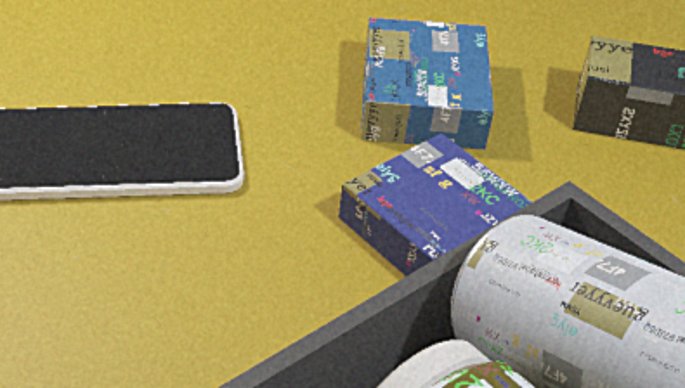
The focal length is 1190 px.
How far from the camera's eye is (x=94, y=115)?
681 mm

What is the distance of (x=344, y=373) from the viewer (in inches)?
20.04

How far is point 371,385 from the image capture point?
1.754 feet

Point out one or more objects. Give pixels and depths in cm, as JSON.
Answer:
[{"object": "phone", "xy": [106, 151], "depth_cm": 65.8}]

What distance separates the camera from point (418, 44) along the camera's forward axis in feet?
2.362

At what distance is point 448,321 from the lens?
1.803 feet

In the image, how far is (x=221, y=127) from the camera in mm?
682

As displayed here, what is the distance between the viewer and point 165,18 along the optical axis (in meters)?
0.771

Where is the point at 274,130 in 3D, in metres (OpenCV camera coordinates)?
(-0.040, -0.037, 0.696)

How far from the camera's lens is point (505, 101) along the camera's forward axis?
2.407ft
